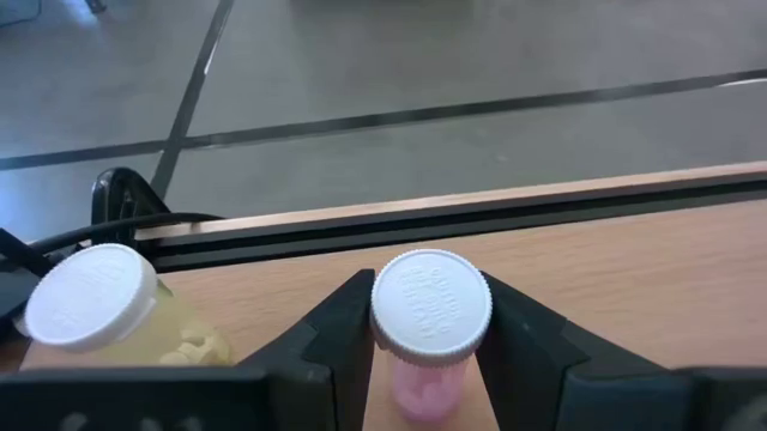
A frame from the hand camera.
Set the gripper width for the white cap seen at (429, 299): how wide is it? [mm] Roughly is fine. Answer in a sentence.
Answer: Width-wise, the white cap seen at (429, 299) comes in at 25 millimeters.
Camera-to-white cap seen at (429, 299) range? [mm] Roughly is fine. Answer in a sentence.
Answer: From where the picture was taken, the white cap seen at (429, 299) is about 81 millimeters away.
